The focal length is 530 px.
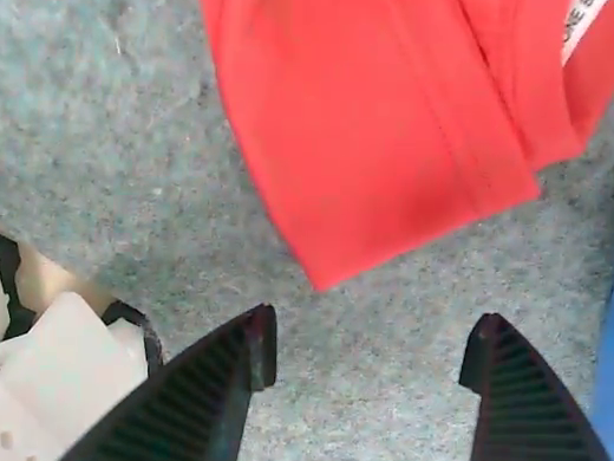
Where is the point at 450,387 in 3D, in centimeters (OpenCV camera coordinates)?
(5.7, 6.3, 21.2)

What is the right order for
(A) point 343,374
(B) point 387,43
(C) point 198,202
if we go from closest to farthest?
(B) point 387,43, (C) point 198,202, (A) point 343,374

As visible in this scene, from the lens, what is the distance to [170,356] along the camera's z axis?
7.91 inches

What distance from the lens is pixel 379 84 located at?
160 millimetres

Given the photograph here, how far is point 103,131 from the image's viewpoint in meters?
0.170

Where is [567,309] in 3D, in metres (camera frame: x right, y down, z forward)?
(0.097, 0.029, 0.197)

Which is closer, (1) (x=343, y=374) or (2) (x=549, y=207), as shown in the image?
(2) (x=549, y=207)

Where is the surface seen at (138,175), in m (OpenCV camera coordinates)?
(-0.055, -0.018, 0.175)

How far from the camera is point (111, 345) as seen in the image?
162 mm

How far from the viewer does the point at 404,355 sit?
0.676ft

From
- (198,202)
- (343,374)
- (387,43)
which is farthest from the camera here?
(343,374)

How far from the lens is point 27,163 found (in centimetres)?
17.4

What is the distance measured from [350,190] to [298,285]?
0.138 ft

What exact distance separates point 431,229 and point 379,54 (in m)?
0.059

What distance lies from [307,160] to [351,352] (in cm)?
8.0

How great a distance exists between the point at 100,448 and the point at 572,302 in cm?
17.2

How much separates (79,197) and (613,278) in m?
0.189

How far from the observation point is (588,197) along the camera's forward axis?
17.9 centimetres

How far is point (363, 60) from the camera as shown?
0.158 meters

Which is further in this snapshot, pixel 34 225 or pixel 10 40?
pixel 34 225

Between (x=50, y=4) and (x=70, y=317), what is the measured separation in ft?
0.297

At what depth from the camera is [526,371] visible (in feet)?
0.339

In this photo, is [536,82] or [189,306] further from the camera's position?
[189,306]
